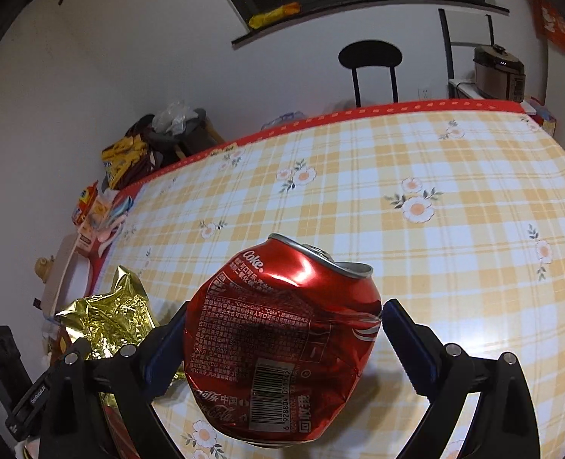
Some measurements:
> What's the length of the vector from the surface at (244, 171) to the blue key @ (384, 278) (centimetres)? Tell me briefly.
I can't answer that: there isn't a blue key in the photo.
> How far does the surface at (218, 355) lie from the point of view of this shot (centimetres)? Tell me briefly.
I'd say 8.6 centimetres.
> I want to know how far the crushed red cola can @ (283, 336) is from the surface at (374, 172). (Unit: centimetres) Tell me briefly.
Somewhere around 27.0 centimetres.
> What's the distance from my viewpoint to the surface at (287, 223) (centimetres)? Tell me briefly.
Its depth is about 31.1 centimetres.
